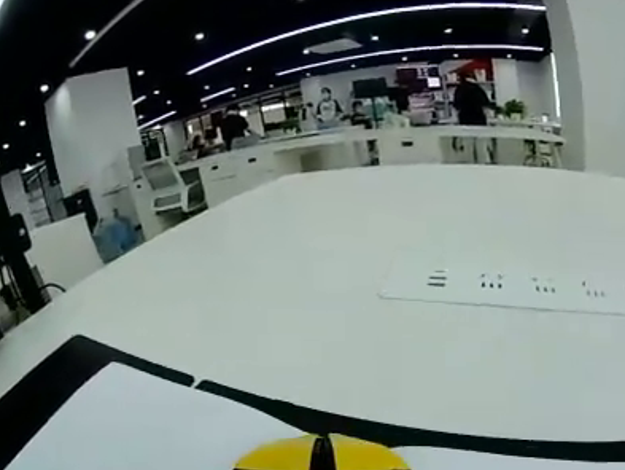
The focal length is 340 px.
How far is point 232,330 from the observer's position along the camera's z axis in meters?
0.221

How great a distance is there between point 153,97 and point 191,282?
611.3 cm

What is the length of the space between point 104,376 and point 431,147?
2.039 metres

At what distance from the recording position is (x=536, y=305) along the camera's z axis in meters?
0.183

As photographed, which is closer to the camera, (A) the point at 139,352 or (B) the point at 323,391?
(B) the point at 323,391

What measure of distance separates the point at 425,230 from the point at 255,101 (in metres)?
5.813

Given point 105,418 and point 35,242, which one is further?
point 35,242

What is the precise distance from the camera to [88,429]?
0.450ft

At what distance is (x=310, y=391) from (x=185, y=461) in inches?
2.80

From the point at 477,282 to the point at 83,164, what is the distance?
4.779 m

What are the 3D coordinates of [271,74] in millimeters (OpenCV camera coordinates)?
(-705, -2822, 5357)

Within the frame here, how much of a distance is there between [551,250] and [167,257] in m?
0.446

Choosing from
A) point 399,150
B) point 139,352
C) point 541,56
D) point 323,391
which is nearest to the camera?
point 323,391

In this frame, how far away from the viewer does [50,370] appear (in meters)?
0.204

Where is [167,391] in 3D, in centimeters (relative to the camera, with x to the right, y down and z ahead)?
(-8.4, 8.6, 16.3)

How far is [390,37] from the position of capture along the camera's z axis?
17.301ft

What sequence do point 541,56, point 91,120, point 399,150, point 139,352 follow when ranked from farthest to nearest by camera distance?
point 541,56 → point 91,120 → point 399,150 → point 139,352

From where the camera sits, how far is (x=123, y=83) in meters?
4.007

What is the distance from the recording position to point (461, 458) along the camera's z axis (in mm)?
91

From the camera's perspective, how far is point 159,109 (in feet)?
17.309

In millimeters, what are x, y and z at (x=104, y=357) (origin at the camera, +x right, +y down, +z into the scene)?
(-164, 88, 213)

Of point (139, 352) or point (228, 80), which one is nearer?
point (139, 352)

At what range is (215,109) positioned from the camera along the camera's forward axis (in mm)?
5461
